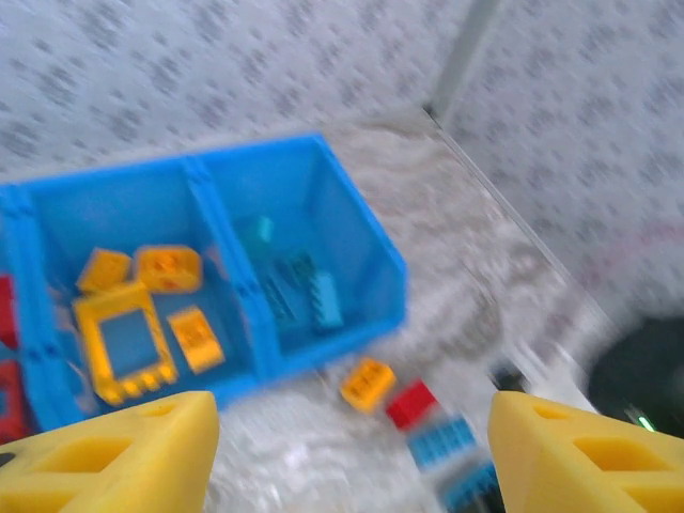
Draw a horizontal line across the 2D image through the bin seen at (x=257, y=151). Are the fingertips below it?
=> yes
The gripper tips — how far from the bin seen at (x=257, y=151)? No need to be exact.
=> approx. 41 cm
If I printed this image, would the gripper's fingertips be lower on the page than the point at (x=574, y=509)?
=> no
